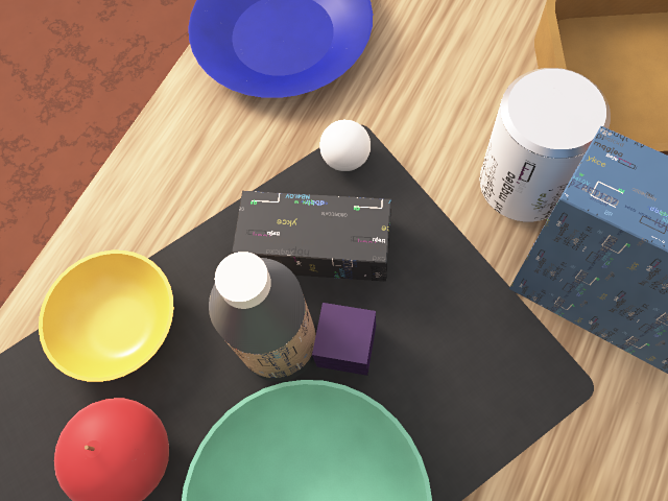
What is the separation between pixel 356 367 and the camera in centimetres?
47.2

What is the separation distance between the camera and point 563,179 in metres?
0.461

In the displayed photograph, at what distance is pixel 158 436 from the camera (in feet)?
1.435

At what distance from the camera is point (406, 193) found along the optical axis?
547 millimetres

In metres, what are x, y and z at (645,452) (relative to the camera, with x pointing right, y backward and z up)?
(0.221, -0.457, -0.143)

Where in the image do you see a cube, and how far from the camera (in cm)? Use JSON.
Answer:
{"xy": [344, 338], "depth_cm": 46.2}

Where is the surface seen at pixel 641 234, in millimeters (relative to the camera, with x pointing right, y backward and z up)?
(168, -354, 9)

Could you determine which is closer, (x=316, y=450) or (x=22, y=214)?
(x=316, y=450)

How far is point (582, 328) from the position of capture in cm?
49.2

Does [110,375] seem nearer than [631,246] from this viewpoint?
No

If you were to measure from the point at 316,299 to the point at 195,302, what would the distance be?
98 millimetres

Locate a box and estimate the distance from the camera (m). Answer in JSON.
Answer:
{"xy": [316, 233], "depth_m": 0.492}

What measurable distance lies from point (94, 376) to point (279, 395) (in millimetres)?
143

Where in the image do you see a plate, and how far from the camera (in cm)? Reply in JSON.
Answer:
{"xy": [278, 43], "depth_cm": 61.2}

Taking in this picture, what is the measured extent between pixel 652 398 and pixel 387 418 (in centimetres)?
20.2

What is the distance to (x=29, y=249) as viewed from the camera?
1.416 m

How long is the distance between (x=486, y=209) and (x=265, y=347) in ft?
0.785

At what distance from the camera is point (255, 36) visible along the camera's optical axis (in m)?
0.618

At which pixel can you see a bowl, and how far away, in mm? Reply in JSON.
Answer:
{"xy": [105, 315], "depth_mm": 518}

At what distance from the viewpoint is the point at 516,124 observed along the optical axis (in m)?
0.439
